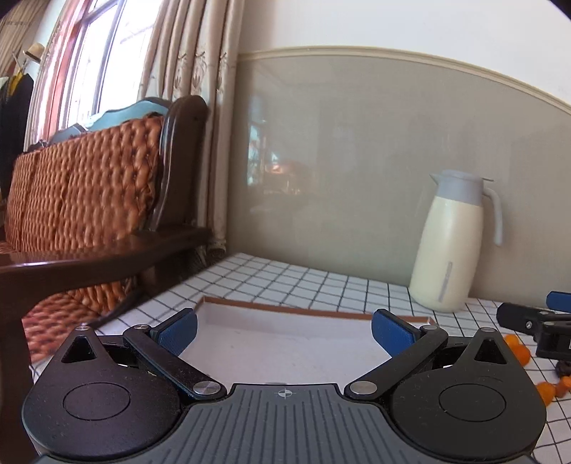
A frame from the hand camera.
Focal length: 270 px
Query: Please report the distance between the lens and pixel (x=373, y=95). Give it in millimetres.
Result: About 539 millimetres.
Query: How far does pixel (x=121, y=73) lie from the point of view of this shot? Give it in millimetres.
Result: About 929 millimetres.
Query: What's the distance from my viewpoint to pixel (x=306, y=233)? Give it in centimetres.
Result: About 67.0 centimetres.
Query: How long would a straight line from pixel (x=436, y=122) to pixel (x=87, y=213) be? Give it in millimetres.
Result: About 946 millimetres.
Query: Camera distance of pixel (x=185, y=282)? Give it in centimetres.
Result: About 49.1 centimetres.
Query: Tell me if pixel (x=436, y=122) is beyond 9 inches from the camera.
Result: Yes.
